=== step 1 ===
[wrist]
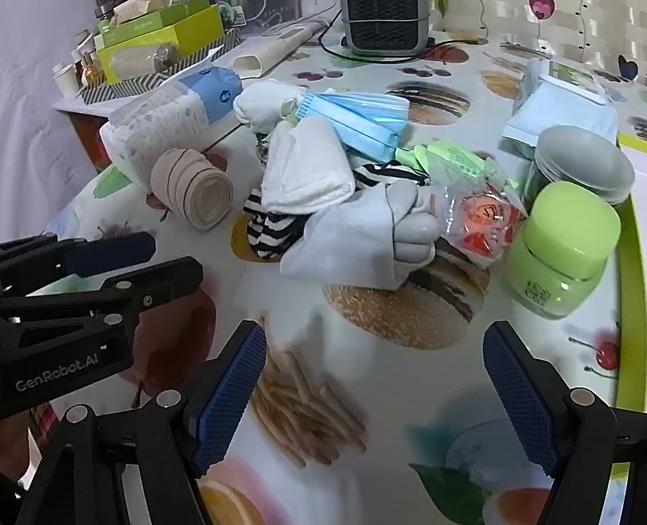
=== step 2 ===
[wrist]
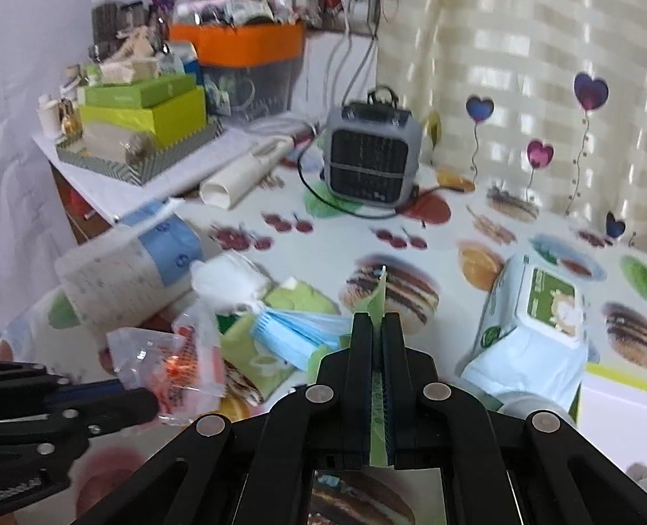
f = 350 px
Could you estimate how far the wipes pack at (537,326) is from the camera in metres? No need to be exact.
0.22
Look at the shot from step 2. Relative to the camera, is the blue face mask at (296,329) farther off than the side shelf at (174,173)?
no
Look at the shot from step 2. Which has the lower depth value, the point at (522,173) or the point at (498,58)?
point at (498,58)
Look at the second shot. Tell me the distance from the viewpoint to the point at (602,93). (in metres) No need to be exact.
0.37
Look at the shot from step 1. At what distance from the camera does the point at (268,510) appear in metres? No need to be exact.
0.13
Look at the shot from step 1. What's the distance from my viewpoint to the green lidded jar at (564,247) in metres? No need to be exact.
0.13
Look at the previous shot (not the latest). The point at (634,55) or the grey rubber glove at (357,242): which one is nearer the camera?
grey rubber glove at (357,242)
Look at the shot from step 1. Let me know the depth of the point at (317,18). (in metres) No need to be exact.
0.66
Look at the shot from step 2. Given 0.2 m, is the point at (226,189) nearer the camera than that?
no
